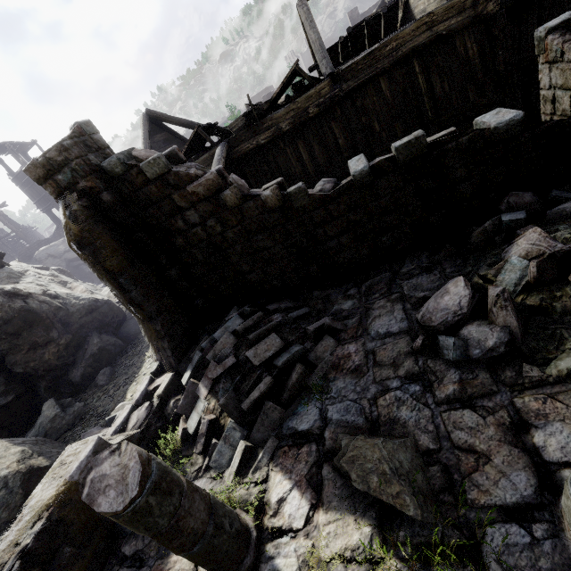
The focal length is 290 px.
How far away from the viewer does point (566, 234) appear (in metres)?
4.13

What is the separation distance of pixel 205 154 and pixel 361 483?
1197 centimetres

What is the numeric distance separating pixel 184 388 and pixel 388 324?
4.43m

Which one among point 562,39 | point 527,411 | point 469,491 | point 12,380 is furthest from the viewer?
point 12,380

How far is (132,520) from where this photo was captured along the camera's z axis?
2617 mm

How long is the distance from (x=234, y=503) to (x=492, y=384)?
3.93 m

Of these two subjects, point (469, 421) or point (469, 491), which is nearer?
point (469, 491)

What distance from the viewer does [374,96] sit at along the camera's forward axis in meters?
10.0

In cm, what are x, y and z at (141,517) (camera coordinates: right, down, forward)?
(-133, 214, 263)

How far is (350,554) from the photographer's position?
3131 mm

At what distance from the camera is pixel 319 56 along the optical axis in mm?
10609

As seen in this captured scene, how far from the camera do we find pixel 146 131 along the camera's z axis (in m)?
14.6

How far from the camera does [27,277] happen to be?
12.4 meters

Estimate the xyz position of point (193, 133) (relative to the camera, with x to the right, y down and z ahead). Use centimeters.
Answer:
(-379, -625, 1173)

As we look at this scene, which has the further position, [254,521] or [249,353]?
[249,353]

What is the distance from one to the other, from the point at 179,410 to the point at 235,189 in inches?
183

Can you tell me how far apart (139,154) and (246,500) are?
667 cm

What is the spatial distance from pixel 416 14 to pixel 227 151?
433 inches

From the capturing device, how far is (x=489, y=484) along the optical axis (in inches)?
117

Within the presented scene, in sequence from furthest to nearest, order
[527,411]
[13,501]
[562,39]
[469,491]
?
[13,501]
[562,39]
[527,411]
[469,491]

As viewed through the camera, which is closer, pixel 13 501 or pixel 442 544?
pixel 442 544

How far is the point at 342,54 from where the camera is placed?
1545 cm

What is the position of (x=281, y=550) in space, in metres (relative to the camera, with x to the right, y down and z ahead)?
(-0.05, 3.21, 3.45)
